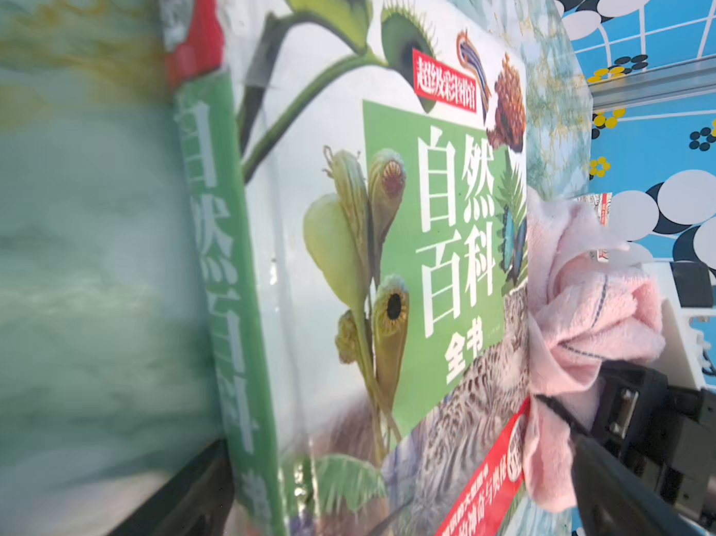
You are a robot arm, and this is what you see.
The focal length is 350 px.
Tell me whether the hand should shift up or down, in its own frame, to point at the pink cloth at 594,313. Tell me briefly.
Move the gripper down.
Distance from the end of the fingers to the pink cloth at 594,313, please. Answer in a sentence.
From the end effector fingertips to the pink cloth it is 6.9 inches.
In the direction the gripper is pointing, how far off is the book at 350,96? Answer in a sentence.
To be level with the book at 350,96, the gripper must still advance 1.6 inches.
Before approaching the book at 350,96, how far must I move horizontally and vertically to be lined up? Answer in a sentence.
Relative to where the gripper currently aims, the book at 350,96 lies 0.5 inches to the left and 3.3 inches up.
